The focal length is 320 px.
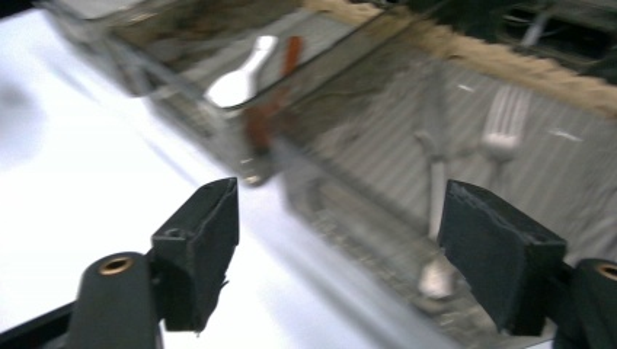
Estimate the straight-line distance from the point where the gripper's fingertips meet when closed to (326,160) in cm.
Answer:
13.5

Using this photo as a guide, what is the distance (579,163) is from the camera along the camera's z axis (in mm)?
235

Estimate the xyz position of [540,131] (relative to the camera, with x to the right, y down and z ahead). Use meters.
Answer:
(0.191, -0.035, 0.258)

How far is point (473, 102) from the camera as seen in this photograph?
283 millimetres

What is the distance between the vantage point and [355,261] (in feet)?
0.63

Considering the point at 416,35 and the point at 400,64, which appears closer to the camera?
the point at 400,64

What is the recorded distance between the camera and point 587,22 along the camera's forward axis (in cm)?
27.6

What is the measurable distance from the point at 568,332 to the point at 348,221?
111 millimetres

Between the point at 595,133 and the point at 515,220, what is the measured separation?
0.26m

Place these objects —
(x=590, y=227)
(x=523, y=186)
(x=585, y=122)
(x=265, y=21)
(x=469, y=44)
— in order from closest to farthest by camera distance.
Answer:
1. (x=590, y=227)
2. (x=523, y=186)
3. (x=585, y=122)
4. (x=469, y=44)
5. (x=265, y=21)

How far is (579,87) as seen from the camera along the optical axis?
0.906 ft

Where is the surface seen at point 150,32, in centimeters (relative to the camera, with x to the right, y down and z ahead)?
(-13.7, -12.4, 27.4)

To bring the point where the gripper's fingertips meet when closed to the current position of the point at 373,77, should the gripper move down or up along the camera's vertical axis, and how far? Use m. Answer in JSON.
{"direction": "up", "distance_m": 0.076}

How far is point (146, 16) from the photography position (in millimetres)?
268

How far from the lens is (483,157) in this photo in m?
0.24

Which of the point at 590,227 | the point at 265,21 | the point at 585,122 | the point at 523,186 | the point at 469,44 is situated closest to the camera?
the point at 590,227

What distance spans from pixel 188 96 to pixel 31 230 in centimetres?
15.0

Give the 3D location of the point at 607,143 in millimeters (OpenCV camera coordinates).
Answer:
(234, -25, 246)

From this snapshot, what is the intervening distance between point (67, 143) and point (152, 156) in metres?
0.09

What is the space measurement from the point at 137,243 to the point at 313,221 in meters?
0.12

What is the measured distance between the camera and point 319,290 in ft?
0.61

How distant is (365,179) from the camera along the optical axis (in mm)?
235

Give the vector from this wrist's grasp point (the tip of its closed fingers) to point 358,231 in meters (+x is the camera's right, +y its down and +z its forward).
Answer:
(0.018, 0.024, 0.054)

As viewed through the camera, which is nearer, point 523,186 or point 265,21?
point 523,186

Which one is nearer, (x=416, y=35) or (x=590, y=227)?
(x=590, y=227)

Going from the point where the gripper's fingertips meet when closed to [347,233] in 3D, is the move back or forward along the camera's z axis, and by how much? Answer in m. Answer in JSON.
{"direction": "forward", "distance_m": 0.065}

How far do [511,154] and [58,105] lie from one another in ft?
1.36
